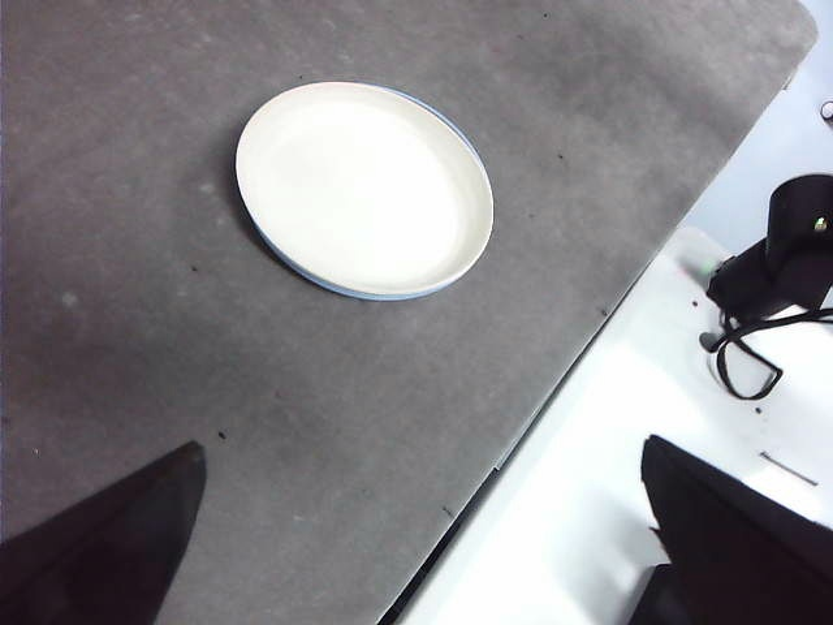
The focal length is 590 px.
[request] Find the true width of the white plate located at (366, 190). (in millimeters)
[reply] 202 mm
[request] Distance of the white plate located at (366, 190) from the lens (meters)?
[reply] 0.483 m
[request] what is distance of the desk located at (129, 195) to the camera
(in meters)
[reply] 0.433 m
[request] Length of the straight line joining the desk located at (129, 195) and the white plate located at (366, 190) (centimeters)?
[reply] 17.5 cm
